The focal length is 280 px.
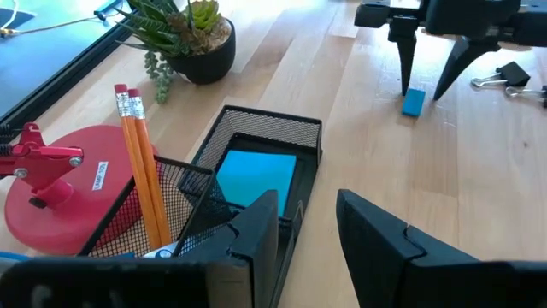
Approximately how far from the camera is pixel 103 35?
18.61 inches

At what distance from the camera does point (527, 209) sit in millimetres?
249

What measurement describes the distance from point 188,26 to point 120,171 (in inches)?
7.01

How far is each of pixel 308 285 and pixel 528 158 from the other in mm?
259

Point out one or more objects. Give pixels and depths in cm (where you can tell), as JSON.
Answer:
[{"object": "pencils", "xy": [140, 167], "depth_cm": 18.0}, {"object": "black mesh organizer", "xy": [273, 135]}, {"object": "plant", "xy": [175, 20], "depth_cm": 30.6}]

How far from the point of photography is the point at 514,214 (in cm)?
24.8

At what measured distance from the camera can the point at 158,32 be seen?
0.309 meters

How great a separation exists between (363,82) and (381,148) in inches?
4.39

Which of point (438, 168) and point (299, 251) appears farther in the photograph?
point (438, 168)

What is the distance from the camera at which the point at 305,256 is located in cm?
24.1

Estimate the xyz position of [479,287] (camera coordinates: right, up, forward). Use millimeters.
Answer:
(31, -20, 41)

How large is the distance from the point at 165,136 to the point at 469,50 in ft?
1.158

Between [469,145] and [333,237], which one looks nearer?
[333,237]

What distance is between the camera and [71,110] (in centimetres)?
38.3

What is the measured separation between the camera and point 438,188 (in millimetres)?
268

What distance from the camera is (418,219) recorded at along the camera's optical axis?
25.2 cm

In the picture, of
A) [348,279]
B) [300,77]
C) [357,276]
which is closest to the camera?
[357,276]

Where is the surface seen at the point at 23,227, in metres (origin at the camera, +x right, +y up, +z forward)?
(-0.232, -0.065, 0.252)
